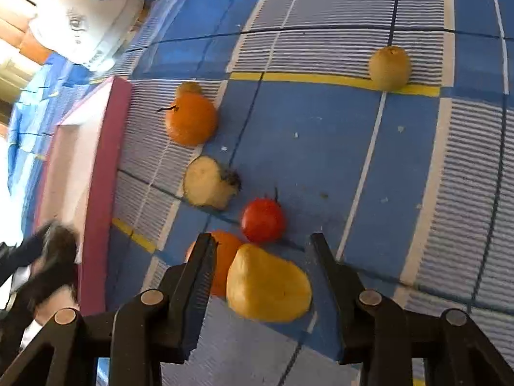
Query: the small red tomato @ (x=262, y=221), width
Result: Just about 2.5cm.
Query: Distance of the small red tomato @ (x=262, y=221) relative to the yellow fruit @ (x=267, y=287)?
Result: My estimate is 4.1cm.
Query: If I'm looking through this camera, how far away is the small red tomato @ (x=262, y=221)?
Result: That's 16.2cm.
